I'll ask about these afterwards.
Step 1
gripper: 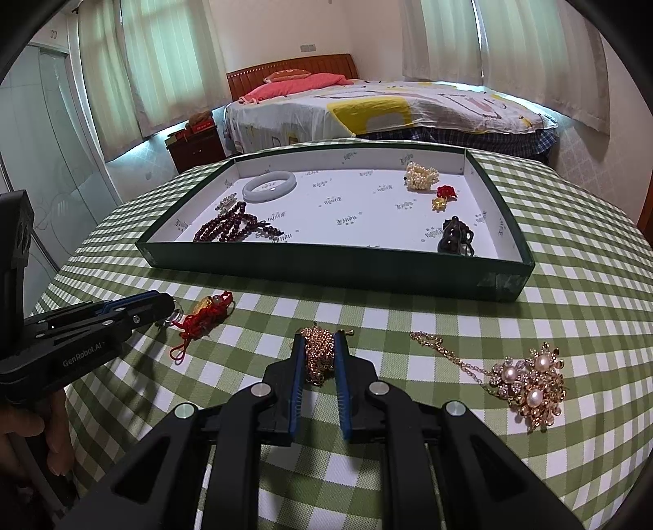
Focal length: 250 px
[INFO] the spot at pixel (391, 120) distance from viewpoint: 0.485 m
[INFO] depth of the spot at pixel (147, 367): 0.142 m
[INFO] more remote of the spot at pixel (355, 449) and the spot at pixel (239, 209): the spot at pixel (239, 209)
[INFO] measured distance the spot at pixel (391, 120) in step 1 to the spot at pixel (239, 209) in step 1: 0.459 m
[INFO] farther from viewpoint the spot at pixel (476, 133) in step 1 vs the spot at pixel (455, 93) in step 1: the spot at pixel (455, 93) in step 1
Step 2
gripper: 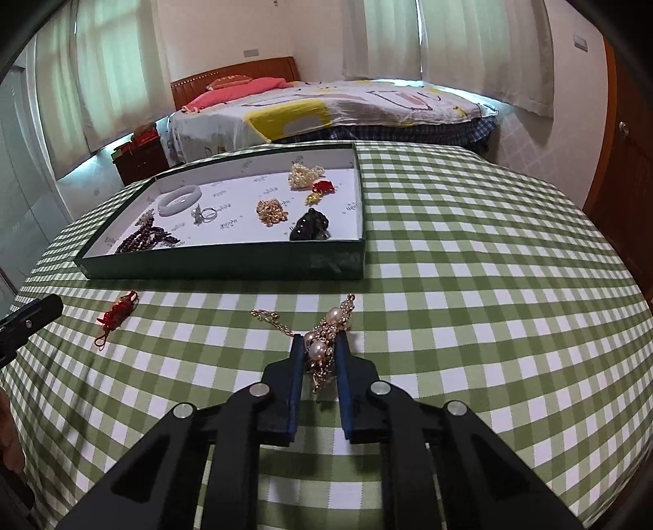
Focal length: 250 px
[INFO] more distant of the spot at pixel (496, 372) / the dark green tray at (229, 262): the dark green tray at (229, 262)
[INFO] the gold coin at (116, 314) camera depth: 0.162 m
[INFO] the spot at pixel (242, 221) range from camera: 0.244 m
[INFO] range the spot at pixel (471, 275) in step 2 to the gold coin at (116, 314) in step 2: 0.292 m
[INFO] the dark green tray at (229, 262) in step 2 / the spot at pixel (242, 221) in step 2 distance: 0.088 m
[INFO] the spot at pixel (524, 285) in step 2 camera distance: 0.151 m
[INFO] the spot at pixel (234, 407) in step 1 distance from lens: 0.065 m
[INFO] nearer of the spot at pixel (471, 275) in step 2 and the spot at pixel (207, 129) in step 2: the spot at pixel (471, 275) in step 2
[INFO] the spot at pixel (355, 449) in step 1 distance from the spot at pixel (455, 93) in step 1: 1.322 m
